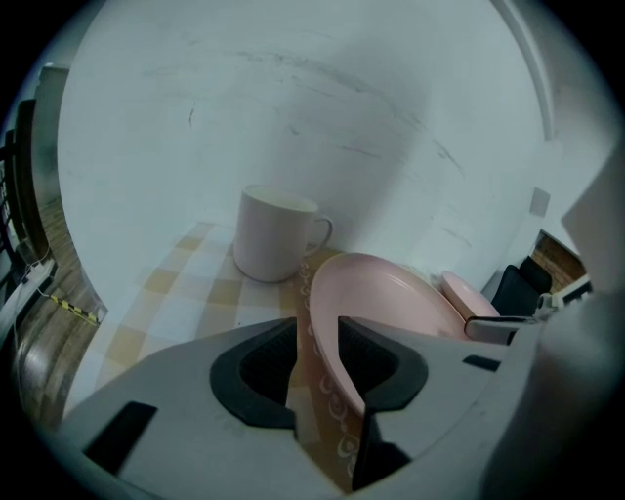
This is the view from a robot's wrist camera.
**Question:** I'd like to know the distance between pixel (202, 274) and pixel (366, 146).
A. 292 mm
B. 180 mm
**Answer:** A. 292 mm

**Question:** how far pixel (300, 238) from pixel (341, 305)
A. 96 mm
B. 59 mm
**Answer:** A. 96 mm

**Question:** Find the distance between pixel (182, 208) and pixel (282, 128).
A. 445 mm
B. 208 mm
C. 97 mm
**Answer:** B. 208 mm

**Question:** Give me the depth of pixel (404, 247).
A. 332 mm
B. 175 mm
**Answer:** A. 332 mm

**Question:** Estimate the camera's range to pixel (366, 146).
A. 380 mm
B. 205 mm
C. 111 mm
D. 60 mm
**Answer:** B. 205 mm

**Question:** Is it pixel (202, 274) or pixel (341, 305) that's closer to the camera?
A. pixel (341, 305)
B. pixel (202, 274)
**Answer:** B. pixel (202, 274)

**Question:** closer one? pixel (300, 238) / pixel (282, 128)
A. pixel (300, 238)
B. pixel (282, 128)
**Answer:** A. pixel (300, 238)

